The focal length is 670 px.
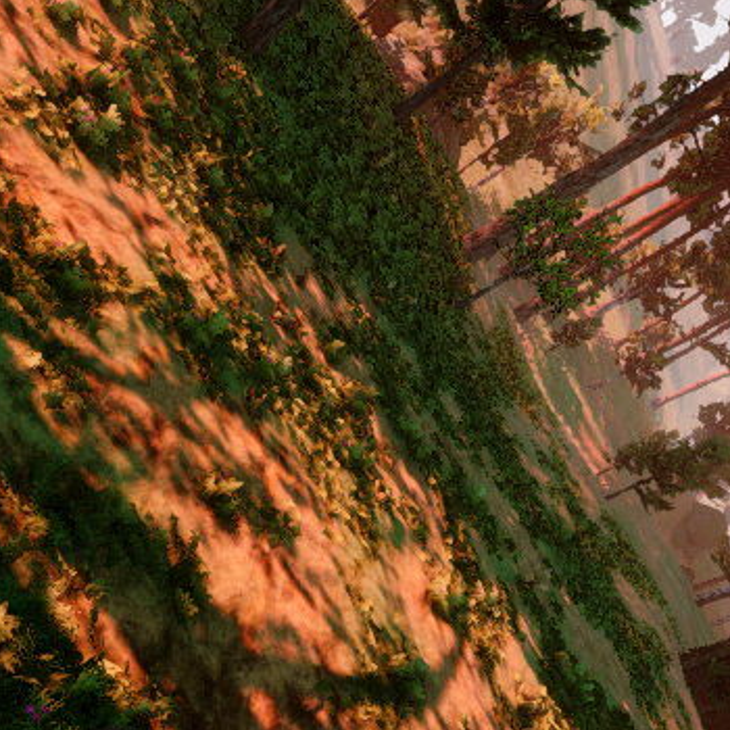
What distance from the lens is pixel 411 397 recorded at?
15.2 meters

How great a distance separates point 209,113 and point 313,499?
8044mm

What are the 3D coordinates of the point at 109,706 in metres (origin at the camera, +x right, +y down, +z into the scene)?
(-1.71, 2.30, 4.03)

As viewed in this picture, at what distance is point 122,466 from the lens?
571 cm

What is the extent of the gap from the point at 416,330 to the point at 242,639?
14.9m

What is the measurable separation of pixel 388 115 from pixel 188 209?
16.8m

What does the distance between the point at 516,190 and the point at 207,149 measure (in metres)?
52.3

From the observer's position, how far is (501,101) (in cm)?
4834

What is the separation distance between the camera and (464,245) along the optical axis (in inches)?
1229

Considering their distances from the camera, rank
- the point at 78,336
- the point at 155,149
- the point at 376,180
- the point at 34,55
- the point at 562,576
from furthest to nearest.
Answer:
the point at 376,180 > the point at 562,576 > the point at 155,149 > the point at 34,55 > the point at 78,336

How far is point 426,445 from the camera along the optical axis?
14074mm

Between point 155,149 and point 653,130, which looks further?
point 653,130

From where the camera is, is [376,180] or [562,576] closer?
[562,576]

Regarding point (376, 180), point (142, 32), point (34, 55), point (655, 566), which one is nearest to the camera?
point (34, 55)

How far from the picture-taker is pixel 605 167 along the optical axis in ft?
98.6

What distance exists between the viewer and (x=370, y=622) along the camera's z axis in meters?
8.01

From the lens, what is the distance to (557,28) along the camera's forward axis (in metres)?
24.2

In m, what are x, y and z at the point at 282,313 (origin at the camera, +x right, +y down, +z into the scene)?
(-1.46, -0.82, 11.39)

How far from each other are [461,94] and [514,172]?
101 feet

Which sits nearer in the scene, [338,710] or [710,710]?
[338,710]

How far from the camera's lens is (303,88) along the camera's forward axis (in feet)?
62.3

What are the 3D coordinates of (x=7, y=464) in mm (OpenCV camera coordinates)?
(-2620, 719, 4468)

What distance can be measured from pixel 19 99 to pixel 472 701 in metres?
9.81
